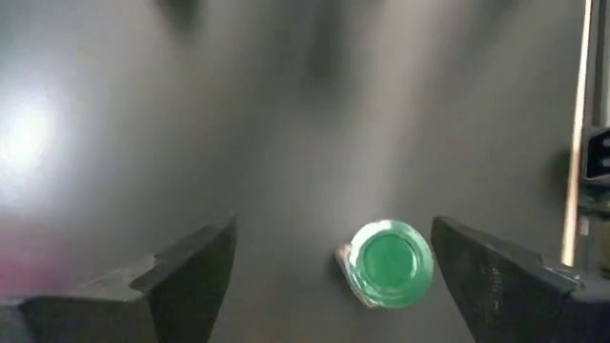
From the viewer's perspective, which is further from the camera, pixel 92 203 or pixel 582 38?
pixel 582 38

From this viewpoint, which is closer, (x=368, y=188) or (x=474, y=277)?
(x=474, y=277)

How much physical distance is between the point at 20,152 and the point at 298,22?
1.020ft

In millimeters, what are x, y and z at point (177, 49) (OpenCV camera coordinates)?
(-139, -134, 329)

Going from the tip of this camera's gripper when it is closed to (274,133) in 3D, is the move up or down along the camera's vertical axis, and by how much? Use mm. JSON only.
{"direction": "up", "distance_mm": 58}

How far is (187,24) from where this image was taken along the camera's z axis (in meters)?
0.337

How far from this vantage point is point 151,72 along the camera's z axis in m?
0.322

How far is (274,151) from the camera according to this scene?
0.291m

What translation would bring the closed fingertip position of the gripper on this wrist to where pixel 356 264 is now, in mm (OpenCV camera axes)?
(15, 27, 50)

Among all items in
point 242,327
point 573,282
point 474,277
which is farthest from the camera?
point 242,327

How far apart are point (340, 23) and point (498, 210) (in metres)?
0.240

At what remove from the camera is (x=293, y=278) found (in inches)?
10.22

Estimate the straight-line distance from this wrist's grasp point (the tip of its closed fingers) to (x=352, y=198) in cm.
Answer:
16.9

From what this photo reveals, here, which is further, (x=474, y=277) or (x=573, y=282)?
(x=474, y=277)

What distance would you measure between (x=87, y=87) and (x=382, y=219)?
32.8 centimetres

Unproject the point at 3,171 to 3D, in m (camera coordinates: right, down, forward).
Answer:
(-0.297, -0.002, 0.298)

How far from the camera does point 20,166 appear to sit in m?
0.299

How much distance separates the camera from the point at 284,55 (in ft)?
1.051

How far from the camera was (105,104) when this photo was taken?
12.36 inches

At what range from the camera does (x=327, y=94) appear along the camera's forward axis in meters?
0.305

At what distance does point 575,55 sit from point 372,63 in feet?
0.671

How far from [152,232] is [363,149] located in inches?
8.09

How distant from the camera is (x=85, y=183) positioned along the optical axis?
0.956 feet

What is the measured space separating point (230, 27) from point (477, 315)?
13.59 inches

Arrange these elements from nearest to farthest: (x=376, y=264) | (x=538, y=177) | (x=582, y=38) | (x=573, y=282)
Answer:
(x=573, y=282) → (x=376, y=264) → (x=538, y=177) → (x=582, y=38)

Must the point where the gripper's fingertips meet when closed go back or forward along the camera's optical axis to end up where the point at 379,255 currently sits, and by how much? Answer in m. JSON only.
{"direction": "forward", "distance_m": 0.051}

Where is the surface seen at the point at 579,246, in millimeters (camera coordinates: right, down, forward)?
(226, 60, 255)
